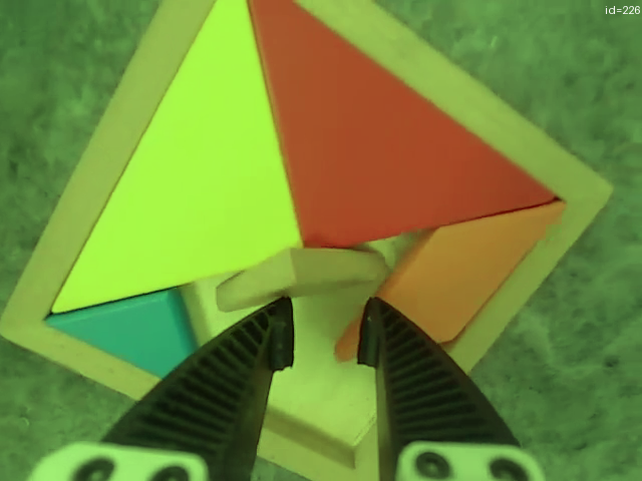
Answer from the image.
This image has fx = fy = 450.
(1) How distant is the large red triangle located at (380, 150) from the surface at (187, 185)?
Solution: ~0.049 m.
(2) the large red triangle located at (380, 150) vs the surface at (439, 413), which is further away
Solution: The large red triangle located at (380, 150).
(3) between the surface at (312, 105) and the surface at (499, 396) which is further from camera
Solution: The surface at (499, 396).
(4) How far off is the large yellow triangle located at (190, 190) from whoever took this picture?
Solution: ~0.114 m.
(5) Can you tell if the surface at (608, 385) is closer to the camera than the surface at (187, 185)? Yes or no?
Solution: No.
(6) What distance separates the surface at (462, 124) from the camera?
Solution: ~0.114 m.
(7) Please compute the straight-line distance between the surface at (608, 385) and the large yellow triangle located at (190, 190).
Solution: ~0.146 m.
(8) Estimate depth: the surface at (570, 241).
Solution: ~0.126 m.
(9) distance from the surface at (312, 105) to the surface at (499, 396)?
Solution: ~0.110 m.
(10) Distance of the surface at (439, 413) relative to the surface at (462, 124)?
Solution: ~0.069 m.
